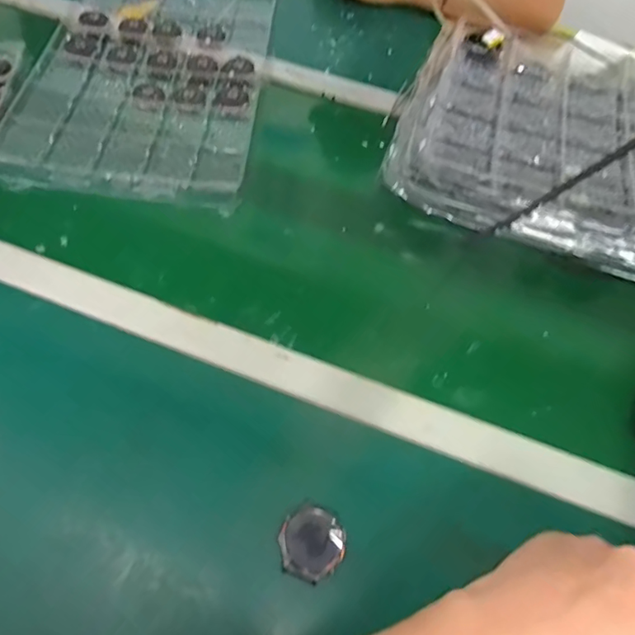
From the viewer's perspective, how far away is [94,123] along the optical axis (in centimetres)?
62.1

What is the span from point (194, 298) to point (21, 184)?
0.254m

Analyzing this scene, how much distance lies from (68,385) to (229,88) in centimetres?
45.1

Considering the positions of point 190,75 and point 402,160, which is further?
point 190,75

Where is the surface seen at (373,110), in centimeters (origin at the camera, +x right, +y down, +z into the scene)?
(7.4, -28.9, 70.1)

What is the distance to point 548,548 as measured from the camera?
28.4 centimetres

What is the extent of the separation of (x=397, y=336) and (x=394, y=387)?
5.4 cm

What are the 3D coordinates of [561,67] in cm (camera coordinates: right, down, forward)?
(31.0, -32.3, 67.6)

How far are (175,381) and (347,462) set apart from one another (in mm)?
180

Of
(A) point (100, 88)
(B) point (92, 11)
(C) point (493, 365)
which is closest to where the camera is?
(C) point (493, 365)

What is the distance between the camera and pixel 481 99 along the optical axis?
615mm

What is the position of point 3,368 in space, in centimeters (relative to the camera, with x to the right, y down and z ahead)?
(-28.3, 4.6, 40.8)

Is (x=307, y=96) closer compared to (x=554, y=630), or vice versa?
(x=554, y=630)

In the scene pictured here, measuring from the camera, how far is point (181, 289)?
1.610 feet

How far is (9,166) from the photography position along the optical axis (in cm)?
53.3

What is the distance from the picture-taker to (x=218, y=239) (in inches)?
20.64

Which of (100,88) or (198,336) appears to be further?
(100,88)

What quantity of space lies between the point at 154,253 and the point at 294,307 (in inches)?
6.25

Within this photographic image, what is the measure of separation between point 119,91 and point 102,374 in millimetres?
417

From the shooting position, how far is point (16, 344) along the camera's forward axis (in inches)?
16.44

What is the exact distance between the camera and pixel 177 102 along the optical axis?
0.633 m

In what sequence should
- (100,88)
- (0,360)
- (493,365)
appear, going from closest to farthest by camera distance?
1. (0,360)
2. (493,365)
3. (100,88)

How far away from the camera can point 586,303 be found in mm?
637
